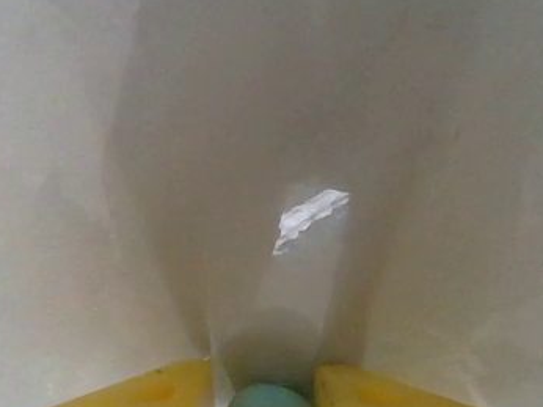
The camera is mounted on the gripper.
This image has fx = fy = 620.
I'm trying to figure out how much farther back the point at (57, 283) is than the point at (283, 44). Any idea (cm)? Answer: 2.5cm
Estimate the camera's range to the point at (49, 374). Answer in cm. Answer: 9.8cm
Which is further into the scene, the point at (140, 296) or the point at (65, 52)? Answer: the point at (140, 296)
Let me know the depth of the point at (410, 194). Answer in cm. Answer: 7.0cm
